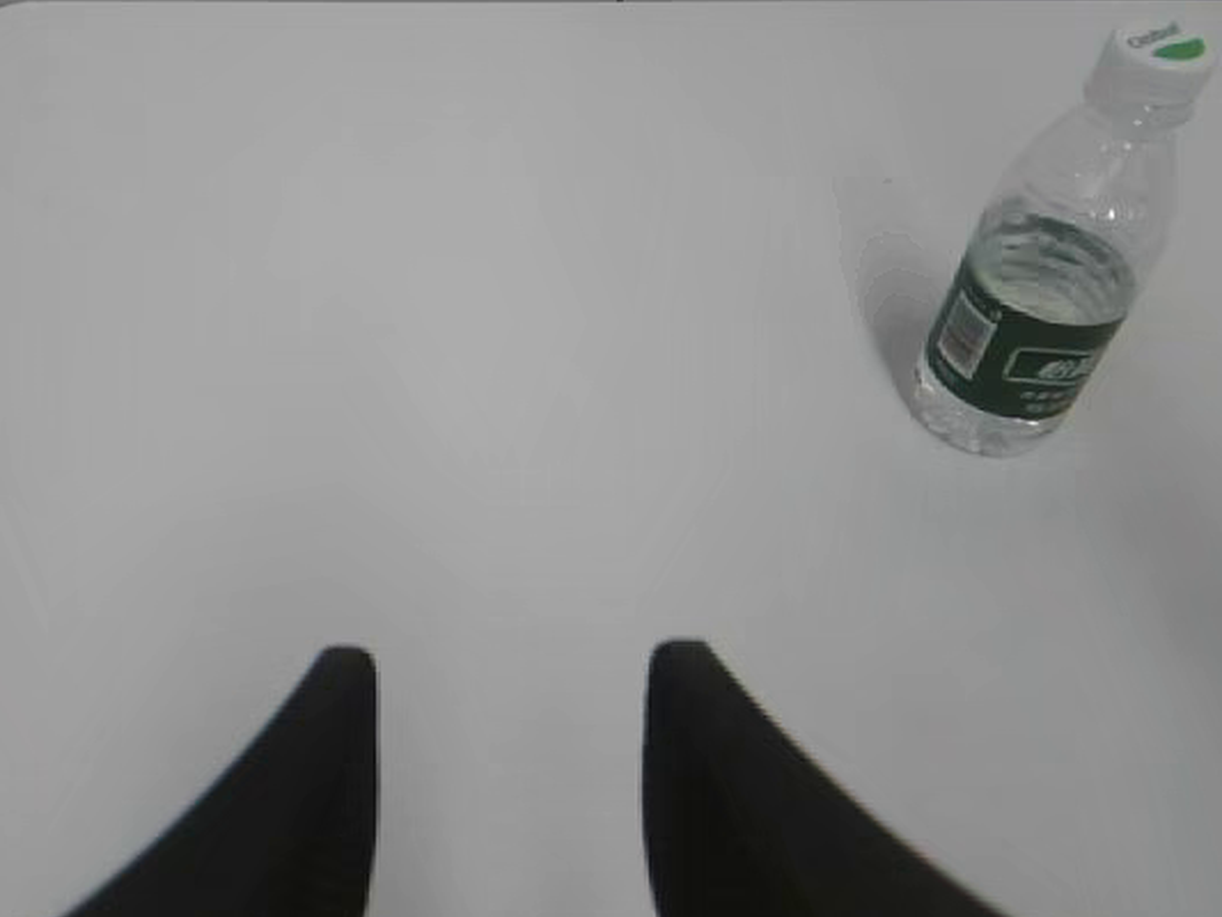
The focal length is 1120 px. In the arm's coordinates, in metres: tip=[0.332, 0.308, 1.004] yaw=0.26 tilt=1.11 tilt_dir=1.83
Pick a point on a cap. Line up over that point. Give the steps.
Cap: pixel (1156, 56)
Spot straight below the gripper: below the picture
Error right in the picture ≈ 0.203 m
Error up in the picture ≈ 0.257 m
Picture right, in the arm's axes = (cos(yaw), sin(yaw)) = (cos(0.26), sin(0.26)) = (0.966, 0.257)
Picture up, in the arm's axes = (-sin(yaw), cos(yaw)) = (-0.257, 0.966)
Move = error right * picture right + error up * picture up = 0.203 * (0.966, 0.257) + 0.257 * (-0.257, 0.966) = (0.130, 0.300) m
Target = tip + move = (0.332, 0.308) + (0.130, 0.300) = (0.462, 0.608) m
Length of the move = sqrt(0.130^2 + 0.300^2) = 0.327 m
Lined up before moving (within 0.02 m)? 0.327 >= 0.02, so no
